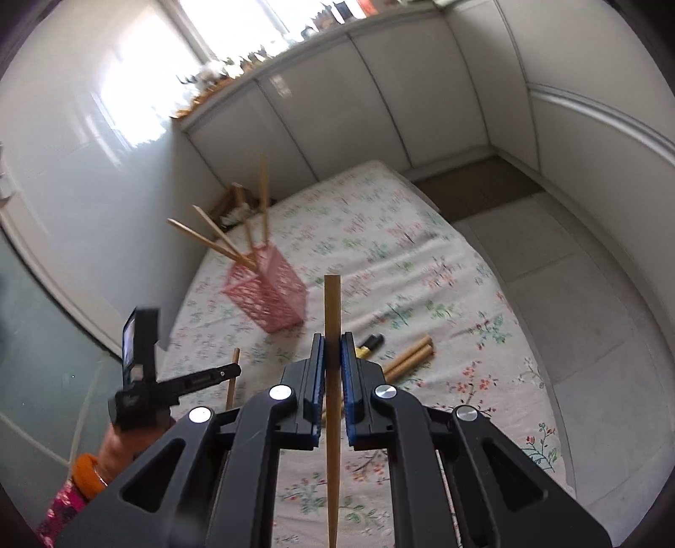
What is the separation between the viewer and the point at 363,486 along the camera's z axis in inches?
6.45

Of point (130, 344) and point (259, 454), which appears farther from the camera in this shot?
point (130, 344)

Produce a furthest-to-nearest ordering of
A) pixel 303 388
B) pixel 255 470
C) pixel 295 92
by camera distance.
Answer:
pixel 295 92
pixel 303 388
pixel 255 470

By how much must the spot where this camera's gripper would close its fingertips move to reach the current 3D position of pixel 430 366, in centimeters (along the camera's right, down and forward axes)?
(8.9, 4.4, 8.9)

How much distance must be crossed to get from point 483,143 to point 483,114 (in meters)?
0.138

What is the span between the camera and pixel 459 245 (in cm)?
30.5

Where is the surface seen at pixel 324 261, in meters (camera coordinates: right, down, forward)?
(-0.013, -0.029, 0.421)

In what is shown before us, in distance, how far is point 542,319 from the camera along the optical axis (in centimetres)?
43.9

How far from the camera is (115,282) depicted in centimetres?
49.4

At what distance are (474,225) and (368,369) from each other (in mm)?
808

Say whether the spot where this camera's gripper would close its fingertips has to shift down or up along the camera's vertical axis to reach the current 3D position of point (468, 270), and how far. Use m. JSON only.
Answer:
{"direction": "up", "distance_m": 0.047}

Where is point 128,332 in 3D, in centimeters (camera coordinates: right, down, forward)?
(-21.3, 5.5, 20.6)

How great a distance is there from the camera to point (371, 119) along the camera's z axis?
868 mm

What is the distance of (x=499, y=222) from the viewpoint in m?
0.691

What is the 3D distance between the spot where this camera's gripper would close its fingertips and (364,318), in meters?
0.174

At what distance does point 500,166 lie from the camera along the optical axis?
34.29 inches

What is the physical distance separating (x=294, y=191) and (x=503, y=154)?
0.936 metres

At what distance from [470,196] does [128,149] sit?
1229 mm

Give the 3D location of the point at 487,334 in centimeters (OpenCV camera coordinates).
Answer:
(14.3, 5.1, 20.7)

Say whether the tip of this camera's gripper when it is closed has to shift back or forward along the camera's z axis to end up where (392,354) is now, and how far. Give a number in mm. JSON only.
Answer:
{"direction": "forward", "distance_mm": 119}

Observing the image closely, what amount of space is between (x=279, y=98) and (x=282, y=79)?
3.20 inches

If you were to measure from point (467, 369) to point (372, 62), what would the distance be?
101.6cm

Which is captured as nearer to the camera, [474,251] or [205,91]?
[474,251]

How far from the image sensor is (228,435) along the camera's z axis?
0.200ft

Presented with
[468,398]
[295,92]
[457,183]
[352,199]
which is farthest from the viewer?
[457,183]

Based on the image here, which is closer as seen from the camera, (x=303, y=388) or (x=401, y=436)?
(x=401, y=436)

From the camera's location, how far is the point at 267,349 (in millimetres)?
341
